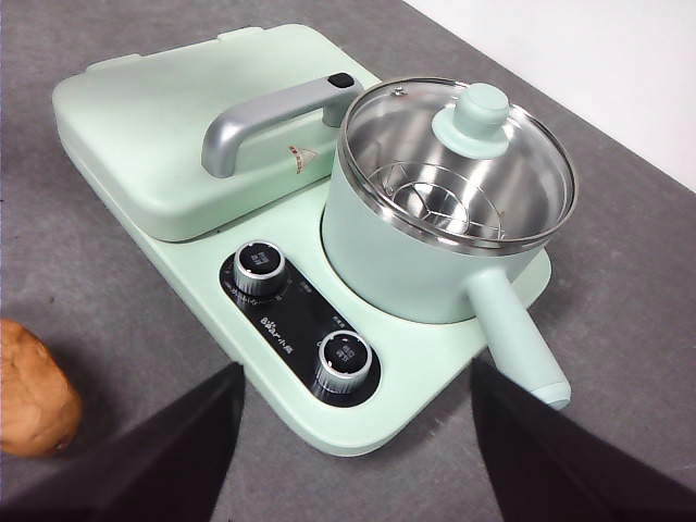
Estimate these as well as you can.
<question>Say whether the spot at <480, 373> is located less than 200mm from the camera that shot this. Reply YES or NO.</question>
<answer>YES</answer>
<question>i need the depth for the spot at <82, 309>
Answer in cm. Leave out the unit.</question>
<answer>35.2</answer>
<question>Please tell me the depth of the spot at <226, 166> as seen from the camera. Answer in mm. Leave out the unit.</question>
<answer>332</answer>
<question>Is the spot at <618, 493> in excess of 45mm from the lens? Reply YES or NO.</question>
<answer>YES</answer>
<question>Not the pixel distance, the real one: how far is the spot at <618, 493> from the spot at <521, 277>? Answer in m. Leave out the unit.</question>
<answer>0.331</answer>
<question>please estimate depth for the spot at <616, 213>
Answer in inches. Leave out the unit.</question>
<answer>21.7</answer>
